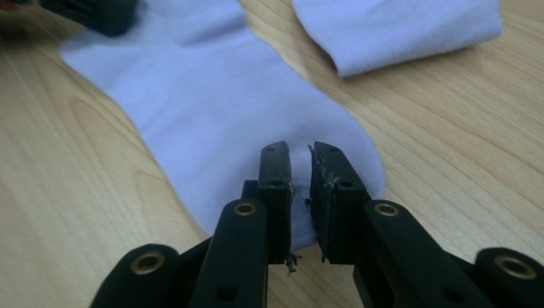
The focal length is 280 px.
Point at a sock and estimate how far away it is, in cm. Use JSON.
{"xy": [212, 96], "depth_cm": 14.1}
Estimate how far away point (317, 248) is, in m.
0.101
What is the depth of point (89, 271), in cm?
11.4
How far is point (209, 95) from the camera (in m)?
0.141
